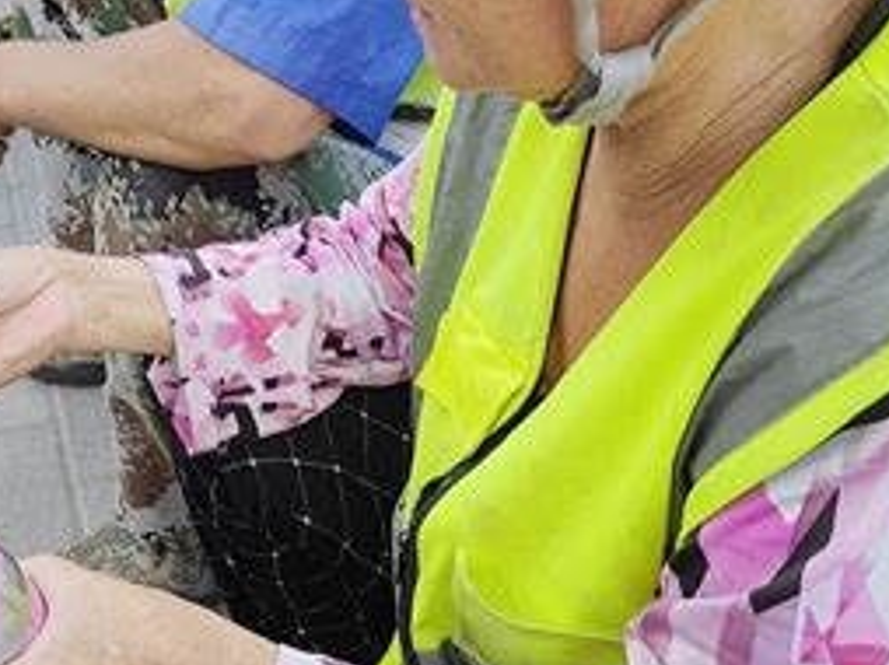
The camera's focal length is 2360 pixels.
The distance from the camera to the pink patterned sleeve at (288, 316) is 1.22 m.
